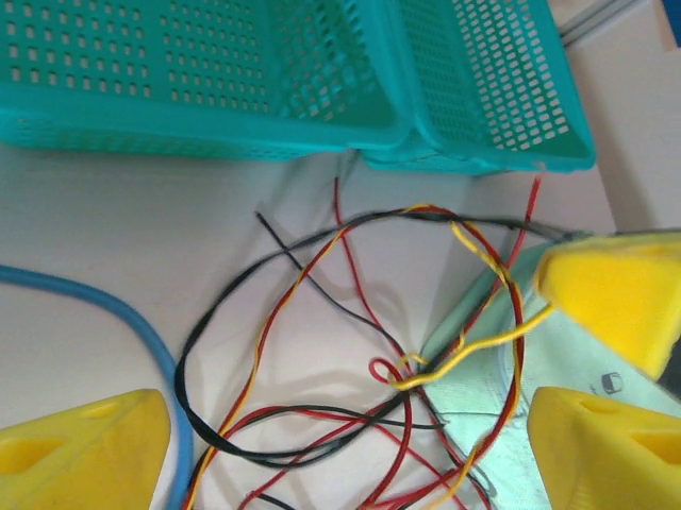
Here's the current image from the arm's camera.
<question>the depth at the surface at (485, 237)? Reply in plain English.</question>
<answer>Measured from the camera, the surface at (485, 237) is 45.7 cm away.</answer>
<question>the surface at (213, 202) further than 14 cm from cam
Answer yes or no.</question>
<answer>yes</answer>
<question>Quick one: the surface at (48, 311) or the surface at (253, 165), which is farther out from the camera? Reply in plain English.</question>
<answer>Checking the surface at (253, 165) against the surface at (48, 311), the farther from the camera turns out to be the surface at (253, 165).</answer>
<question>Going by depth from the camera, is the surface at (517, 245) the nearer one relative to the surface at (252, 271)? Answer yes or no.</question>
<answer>no</answer>
